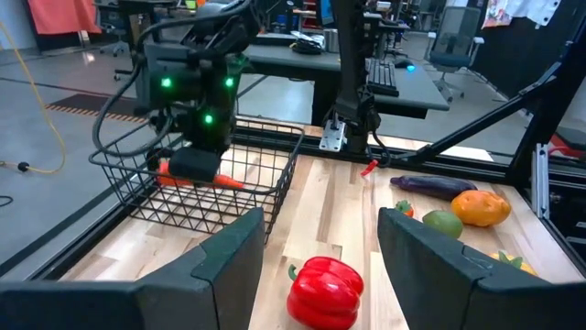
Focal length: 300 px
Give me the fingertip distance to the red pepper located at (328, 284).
Roughly 10 in.
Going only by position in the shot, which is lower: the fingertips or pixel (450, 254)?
Pixel (450, 254).
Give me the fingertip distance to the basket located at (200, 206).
Roughly 17 in.
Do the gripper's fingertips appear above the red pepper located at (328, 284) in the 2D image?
Yes.
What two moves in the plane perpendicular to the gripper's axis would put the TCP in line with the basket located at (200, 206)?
7 in left / 7 in down.
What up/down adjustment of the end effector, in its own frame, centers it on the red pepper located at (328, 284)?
7 in down.
